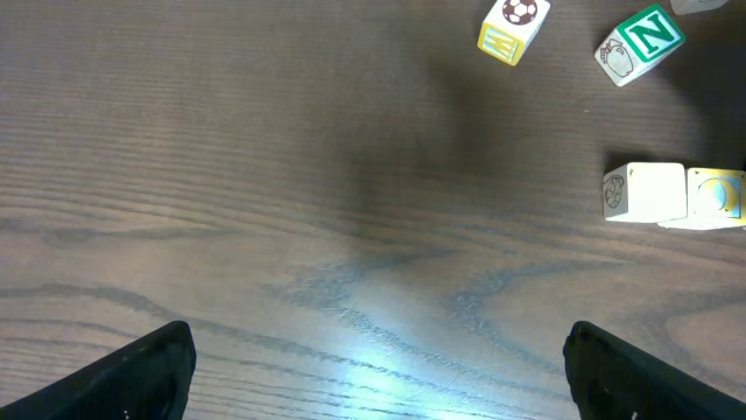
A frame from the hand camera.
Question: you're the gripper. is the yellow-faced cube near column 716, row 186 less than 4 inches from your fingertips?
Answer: no

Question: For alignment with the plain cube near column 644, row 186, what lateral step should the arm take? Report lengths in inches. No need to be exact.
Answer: right by 6 inches

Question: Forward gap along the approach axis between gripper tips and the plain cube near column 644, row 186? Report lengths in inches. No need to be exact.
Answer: 5 inches

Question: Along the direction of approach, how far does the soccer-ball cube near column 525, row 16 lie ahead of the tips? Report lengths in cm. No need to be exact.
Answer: 19 centimetres

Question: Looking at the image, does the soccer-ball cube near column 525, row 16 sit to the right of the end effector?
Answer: yes

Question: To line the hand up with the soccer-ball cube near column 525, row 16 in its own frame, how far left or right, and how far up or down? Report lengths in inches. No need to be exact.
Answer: right by 4 inches, up by 3 inches

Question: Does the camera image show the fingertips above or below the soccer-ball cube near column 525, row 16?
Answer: below

